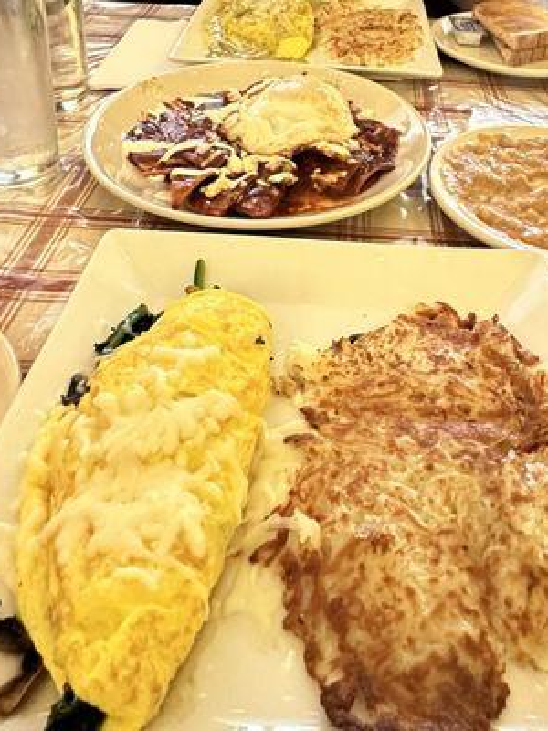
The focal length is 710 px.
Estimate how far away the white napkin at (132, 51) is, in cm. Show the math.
Endpoints: (90, 88), (185, 22)
Physical size ~ 12.8 cm
Size in the image = sqrt((185 - 90)**2 + (88 - 22)**2) = 116 px
Distance from the camera = focal length * physical size / size in the image = 710 * 12.8 / 116 = 78.3 cm
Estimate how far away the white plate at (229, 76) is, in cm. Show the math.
Endpoints: (81, 145), (430, 145)
Physical size ~ 29.6 cm
Size in the image = 430 - 81 = 349 px
Distance from the camera = focal length * physical size / size in the image = 710 * 29.6 / 349 = 60.2 cm
